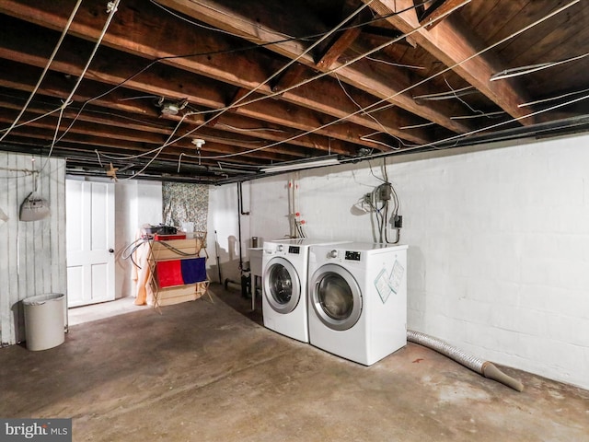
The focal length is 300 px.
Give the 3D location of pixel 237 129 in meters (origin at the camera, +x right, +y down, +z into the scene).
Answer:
(-0.48, -0.77, 2.56)

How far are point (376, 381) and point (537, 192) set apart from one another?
6.42 ft

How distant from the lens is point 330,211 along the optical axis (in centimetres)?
389

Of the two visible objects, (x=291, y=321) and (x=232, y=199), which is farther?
(x=232, y=199)

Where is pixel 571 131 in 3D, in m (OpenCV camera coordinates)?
(2.02, -0.65, 2.22)

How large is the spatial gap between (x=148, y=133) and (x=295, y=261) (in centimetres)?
185

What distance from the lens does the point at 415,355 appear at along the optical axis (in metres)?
2.81

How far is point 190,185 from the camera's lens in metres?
5.62

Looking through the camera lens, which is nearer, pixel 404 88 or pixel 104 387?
pixel 404 88

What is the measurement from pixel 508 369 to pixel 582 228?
1264 mm

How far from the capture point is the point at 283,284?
3.43 m

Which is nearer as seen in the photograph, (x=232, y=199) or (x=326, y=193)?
(x=326, y=193)

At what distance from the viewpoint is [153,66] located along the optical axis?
1771mm

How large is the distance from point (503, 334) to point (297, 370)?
5.84ft

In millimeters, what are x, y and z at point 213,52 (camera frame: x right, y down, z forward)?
(-395, -814, 1476)

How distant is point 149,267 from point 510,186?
14.3 feet

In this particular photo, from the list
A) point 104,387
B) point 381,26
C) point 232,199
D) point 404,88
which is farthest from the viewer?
point 232,199

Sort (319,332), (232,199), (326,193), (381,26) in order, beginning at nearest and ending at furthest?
(381,26) < (319,332) < (326,193) < (232,199)

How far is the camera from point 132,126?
7.79ft

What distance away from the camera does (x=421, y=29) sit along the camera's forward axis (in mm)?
1212

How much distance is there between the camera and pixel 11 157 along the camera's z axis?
308cm

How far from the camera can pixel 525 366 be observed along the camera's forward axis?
2.50 metres

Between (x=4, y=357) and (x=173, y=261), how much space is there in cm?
191
